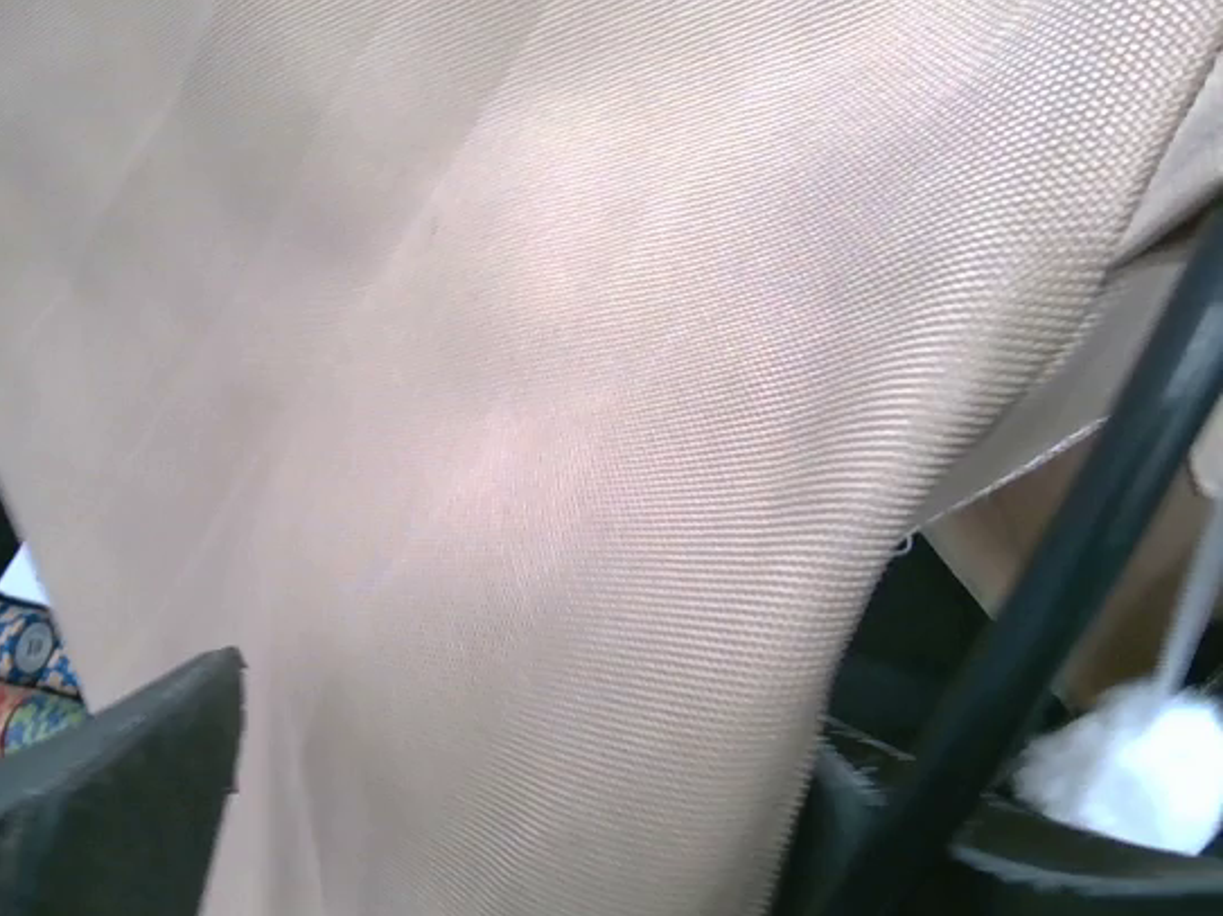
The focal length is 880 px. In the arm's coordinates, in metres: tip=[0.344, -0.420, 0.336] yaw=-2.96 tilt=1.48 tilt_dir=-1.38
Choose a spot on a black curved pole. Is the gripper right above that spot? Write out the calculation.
Black curved pole: pixel (1169, 393)
Where the gripper would land: (466, 675)
Offset right in the image ≈ 0.061 m
Offset up in the image ≈ -0.022 m, after correcting for the viewing angle (in raw pixels, the point is above the landing spot)
Image right, in the arm's axes = (cos(yaw), sin(yaw)) = (cos(-2.96), sin(-2.96)) = (-0.984, -0.181)
Image up, in the arm's axes = (-sin(yaw), cos(yaw)) = (0.181, -0.984)
Move = offset right · image right + offset up · image up = 0.061 · (-0.984, -0.181) + (-0.022) · (0.181, -0.984) = (-0.064, 0.011) m
New position = tip + move = (0.344, -0.420) + (-0.064, 0.011) = (0.280, -0.409) m
Length of the move = √((-0.064)² + 0.011²) = 0.065 m
Lined up (within 0.02 m)? 0.065 ≥ 0.02, so no
